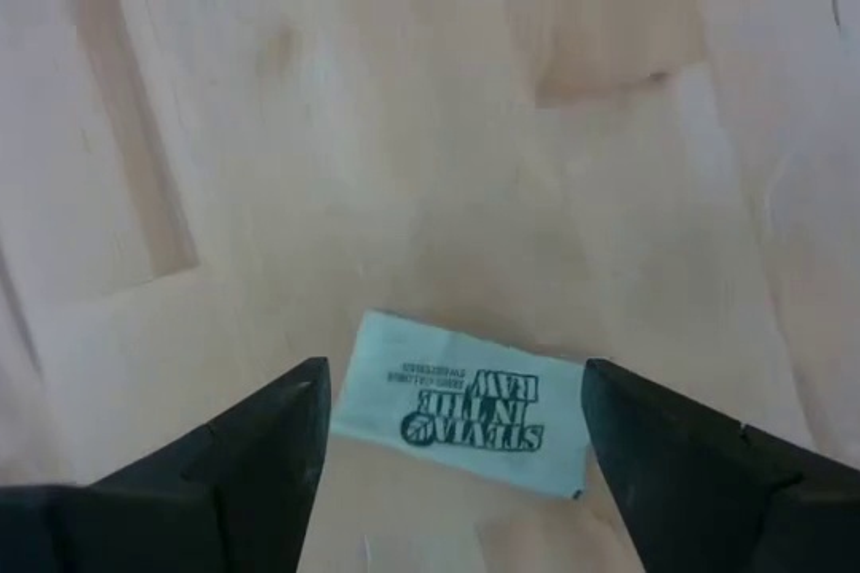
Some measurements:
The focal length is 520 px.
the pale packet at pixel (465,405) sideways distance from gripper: right by 0.2 cm
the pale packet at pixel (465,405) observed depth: 12.0 cm
